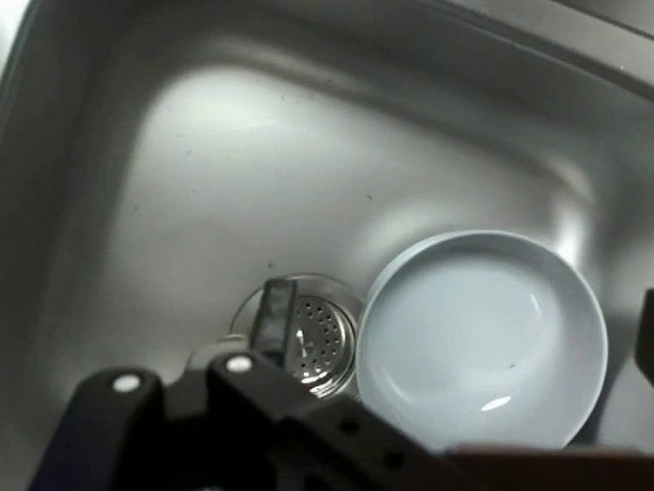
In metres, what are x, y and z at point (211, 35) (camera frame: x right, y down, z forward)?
(-0.079, -0.144, 0.440)

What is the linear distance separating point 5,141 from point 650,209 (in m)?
0.409

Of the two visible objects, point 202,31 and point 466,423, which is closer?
point 202,31

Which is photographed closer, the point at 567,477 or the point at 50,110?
the point at 567,477

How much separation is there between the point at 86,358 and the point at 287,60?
0.260 meters

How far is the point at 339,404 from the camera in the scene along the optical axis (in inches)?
3.80

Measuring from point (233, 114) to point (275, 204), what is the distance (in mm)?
72

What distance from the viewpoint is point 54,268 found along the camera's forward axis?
17.56 inches

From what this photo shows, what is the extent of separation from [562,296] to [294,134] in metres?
0.232

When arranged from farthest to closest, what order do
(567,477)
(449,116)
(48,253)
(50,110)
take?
(449,116) > (48,253) > (50,110) > (567,477)

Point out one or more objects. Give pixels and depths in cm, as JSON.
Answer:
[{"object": "sink", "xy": [495, 4], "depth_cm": 33.2}, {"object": "pale blue-grey bowl", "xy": [479, 342], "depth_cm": 50.7}, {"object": "perforated drain strainer", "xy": [320, 337], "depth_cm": 49.0}]

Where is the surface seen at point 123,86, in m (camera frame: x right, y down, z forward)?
(-0.137, -0.108, 0.435)

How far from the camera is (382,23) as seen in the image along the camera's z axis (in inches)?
14.83

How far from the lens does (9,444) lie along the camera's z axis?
0.405m

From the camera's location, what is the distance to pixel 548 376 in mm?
499

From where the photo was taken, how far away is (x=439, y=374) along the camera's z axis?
507mm

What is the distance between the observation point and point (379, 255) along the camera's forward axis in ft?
1.608

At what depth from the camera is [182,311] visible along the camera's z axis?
0.475 m
